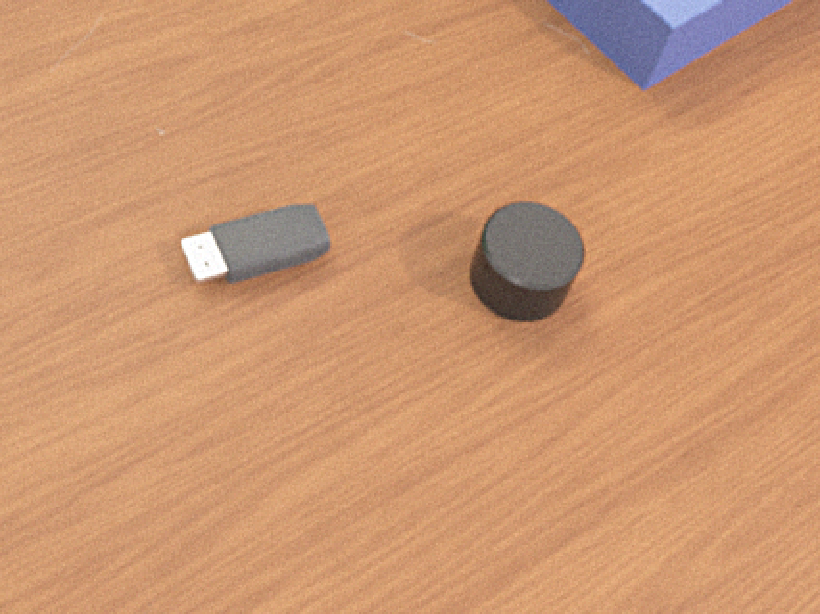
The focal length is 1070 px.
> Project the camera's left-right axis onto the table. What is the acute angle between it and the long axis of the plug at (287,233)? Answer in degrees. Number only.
24
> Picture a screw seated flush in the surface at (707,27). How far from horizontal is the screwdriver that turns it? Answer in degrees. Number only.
0
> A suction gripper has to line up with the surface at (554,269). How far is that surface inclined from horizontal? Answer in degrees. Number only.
0
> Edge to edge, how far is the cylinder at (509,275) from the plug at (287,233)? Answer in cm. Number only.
4.4
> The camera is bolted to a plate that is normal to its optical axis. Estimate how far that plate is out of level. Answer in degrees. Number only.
32
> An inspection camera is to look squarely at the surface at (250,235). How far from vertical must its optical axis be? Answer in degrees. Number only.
0
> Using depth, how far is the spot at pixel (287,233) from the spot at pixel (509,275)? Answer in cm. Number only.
6.8
